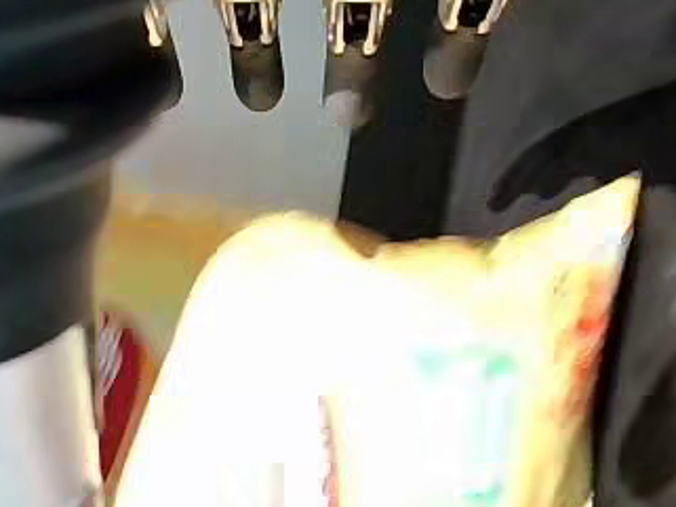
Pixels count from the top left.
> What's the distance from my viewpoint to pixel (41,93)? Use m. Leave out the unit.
0.053
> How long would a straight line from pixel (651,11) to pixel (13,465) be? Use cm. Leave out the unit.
18.4
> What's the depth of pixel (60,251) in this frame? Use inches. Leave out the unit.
2.4
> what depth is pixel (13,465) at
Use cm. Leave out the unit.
6.9
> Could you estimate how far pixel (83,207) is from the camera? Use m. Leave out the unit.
0.062
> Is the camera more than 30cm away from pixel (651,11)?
nope
